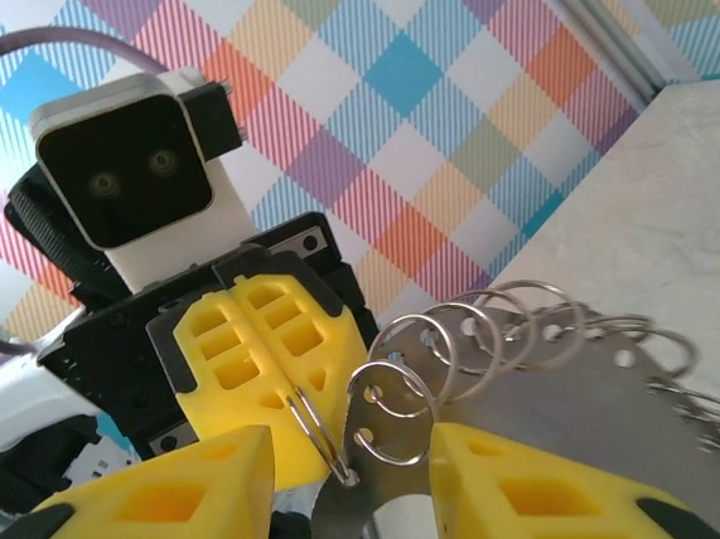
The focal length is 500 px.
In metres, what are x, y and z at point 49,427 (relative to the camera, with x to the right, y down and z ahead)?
(-0.270, 0.138, 0.420)

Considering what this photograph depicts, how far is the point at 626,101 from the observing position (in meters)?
0.792

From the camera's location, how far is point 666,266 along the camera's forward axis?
519mm

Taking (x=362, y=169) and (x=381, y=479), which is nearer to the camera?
(x=381, y=479)

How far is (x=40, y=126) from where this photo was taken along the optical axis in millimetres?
131

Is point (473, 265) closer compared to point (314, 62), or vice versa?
point (314, 62)

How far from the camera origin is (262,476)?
3.36 inches

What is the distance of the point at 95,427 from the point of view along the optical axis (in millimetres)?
437

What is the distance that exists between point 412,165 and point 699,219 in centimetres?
37.0

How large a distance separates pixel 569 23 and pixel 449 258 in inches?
15.50

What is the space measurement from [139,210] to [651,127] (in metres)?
0.737

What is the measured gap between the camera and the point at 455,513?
0.247 ft

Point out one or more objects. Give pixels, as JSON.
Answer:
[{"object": "keyring", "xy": [496, 350]}]

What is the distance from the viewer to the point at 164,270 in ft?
0.574

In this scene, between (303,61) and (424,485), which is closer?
(424,485)

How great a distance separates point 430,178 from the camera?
2.491 ft

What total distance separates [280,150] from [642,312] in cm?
49.5

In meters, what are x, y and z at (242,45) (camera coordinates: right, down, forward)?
(-0.160, -0.306, 0.664)
